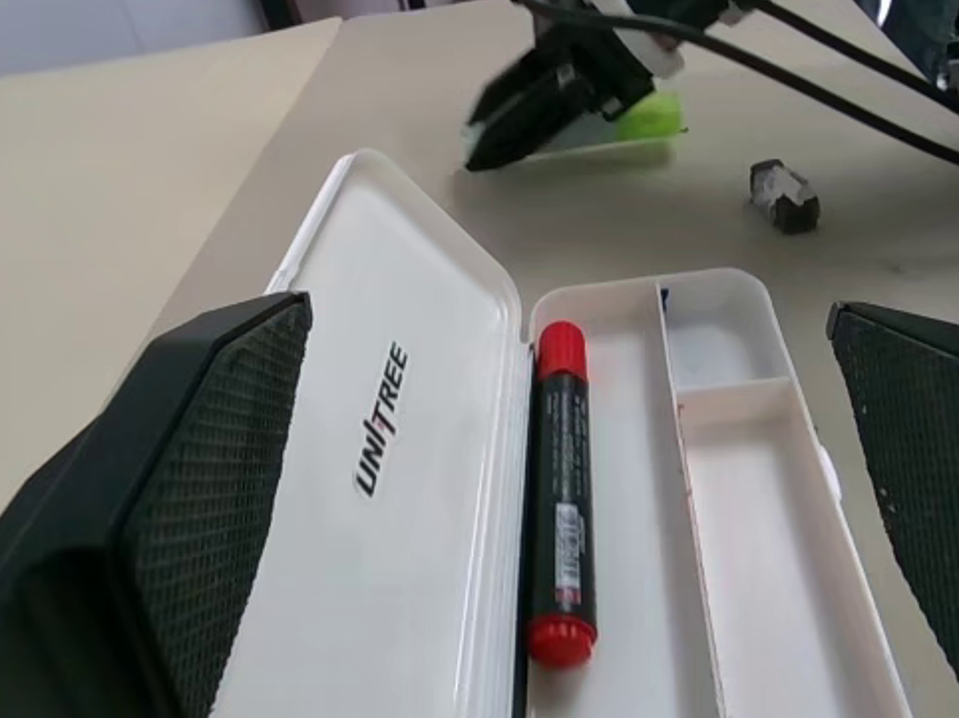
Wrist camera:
Question: Measure the width of the red marker located at <556, 490> from the image. Use a full sentence.
Answer: From the image, the width of the red marker located at <556, 490> is estimated at 17 mm.

Question: What distance separates the red marker located at <556, 490> from the camera? Use a full sentence.
Answer: The camera depth at the red marker located at <556, 490> is 212 mm.

